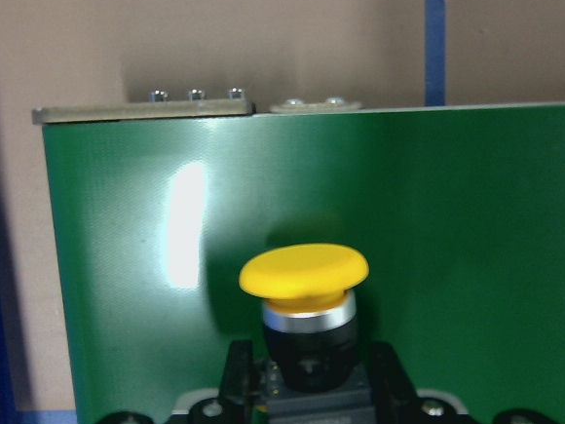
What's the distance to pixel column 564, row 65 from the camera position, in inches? Estimated at 8.7 inches.
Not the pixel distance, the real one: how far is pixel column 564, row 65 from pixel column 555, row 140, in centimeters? About 8.8 centimeters, straight-line.
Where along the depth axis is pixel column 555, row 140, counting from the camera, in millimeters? Looks like 159 millimeters.
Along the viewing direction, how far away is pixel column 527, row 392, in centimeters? Looks like 17.4 centimeters.
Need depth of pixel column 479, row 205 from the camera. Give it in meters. It's about 0.163 meters away.
